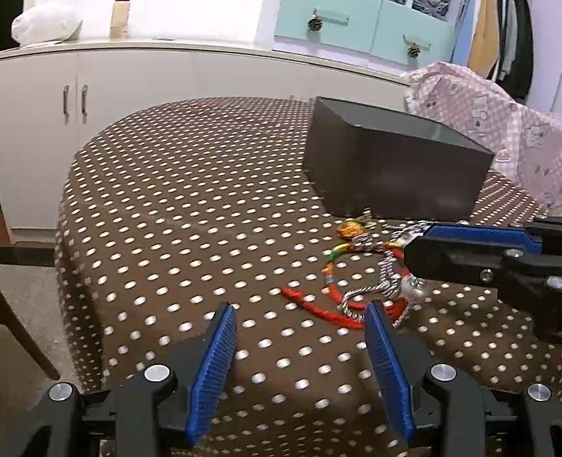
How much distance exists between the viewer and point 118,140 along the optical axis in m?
0.30

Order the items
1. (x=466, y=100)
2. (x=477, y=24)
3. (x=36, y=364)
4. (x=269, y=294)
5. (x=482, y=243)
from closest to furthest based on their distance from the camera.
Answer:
(x=482, y=243), (x=269, y=294), (x=36, y=364), (x=466, y=100), (x=477, y=24)

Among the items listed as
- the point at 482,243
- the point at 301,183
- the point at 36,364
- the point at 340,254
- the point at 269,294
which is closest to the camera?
the point at 482,243

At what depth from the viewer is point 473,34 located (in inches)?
40.12

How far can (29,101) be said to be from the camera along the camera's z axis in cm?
82.1

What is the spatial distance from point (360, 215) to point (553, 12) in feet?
5.62

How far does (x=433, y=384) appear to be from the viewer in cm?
7.0

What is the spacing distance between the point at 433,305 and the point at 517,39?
1.57 m

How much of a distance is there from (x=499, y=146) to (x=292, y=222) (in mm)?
878

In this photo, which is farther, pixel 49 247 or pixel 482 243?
pixel 49 247

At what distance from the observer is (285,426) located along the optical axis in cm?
12.6

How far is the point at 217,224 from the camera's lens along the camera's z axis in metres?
0.20

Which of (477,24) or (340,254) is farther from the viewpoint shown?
(477,24)

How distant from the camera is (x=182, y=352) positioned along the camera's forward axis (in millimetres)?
90

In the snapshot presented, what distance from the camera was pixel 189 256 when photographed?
0.17m

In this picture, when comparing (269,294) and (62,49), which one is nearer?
(269,294)

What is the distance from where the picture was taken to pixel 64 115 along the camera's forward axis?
888 mm

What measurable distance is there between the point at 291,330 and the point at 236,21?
1442mm

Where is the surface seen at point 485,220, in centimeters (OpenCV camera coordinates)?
(19.8, -0.8, 28.5)

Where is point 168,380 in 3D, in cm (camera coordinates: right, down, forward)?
(-2.8, 3.8, 7.5)

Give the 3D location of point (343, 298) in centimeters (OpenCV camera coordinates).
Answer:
(3.1, 3.5, 16.6)

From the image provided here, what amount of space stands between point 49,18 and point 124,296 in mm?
1381

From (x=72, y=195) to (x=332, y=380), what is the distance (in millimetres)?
202
